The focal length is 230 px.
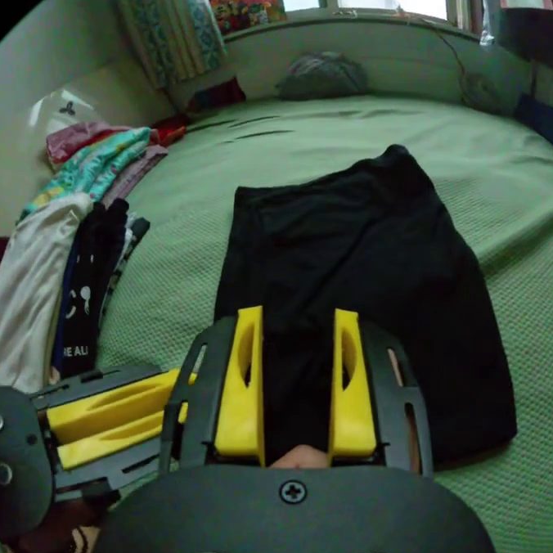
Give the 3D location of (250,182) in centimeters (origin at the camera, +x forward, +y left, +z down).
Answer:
(50.4, 6.0, -21.3)

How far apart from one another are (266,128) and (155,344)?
83.4 centimetres

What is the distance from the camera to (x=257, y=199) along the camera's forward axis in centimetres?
40.6

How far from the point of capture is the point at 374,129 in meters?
0.631

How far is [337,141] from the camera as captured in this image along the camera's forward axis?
22.71 inches

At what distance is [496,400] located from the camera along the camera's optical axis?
139mm

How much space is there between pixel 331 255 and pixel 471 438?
0.274 metres

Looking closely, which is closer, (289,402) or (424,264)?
(289,402)

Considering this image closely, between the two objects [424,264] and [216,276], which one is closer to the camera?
[424,264]

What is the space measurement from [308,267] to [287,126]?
0.701 metres

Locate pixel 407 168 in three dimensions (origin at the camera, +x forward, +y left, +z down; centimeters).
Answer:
(33.6, -21.5, -19.3)

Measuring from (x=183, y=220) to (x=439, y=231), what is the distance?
47.0 cm

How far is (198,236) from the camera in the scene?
1.372ft

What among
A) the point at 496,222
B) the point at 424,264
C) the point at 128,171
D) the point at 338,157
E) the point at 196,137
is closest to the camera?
the point at 424,264

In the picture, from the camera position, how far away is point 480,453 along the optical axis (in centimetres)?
12.1

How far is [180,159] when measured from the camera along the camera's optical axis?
833 millimetres

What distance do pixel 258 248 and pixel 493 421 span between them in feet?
1.220

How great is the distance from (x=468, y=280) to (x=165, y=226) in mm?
556

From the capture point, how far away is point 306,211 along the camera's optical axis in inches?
14.20

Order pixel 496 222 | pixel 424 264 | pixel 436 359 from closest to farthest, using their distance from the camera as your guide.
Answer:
pixel 436 359, pixel 424 264, pixel 496 222

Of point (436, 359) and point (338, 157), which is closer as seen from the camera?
point (436, 359)

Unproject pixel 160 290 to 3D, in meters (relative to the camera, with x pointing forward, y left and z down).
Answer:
(0.361, 0.193, 0.018)

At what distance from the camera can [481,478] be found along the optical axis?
104 mm
